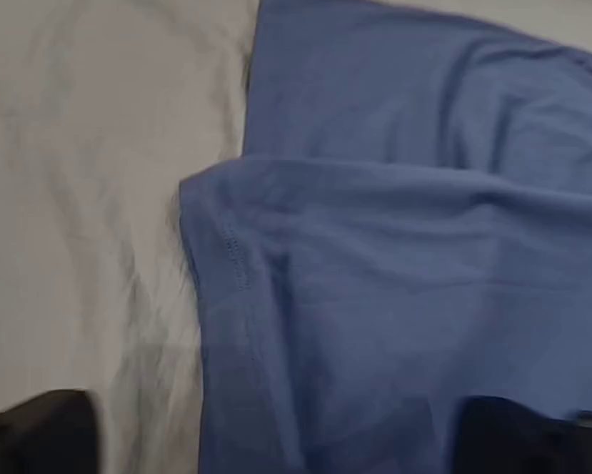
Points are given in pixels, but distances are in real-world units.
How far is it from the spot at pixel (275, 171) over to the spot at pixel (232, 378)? 10.4cm
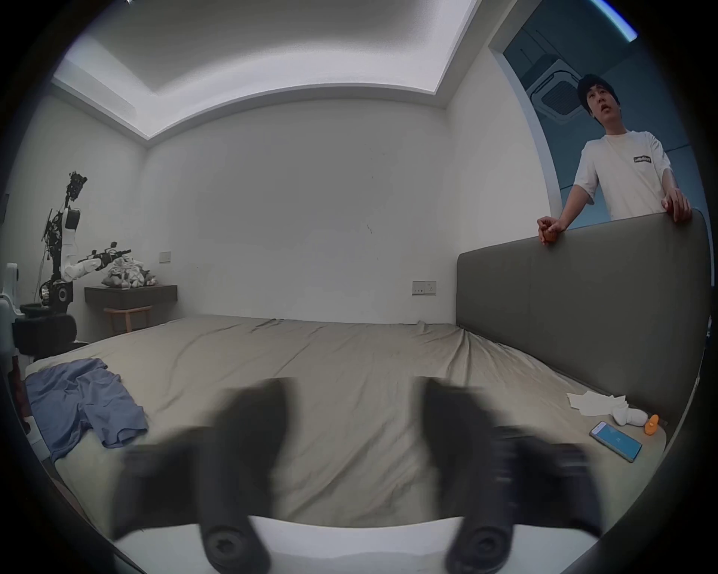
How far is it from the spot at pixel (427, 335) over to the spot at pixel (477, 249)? 59.4cm
